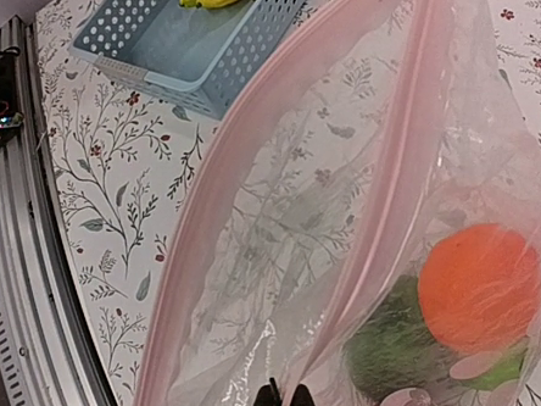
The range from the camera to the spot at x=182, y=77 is 0.46 meters.
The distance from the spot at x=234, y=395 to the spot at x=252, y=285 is 0.10 meters.
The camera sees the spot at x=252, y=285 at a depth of 0.36 meters.
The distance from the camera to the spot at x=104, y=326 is 0.38 meters.
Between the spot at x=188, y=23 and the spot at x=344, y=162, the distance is 0.28 meters.
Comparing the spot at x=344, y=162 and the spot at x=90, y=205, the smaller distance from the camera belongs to the spot at x=344, y=162.
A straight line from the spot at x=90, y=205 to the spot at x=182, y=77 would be 0.18 meters long.
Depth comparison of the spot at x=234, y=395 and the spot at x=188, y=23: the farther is the spot at x=188, y=23.
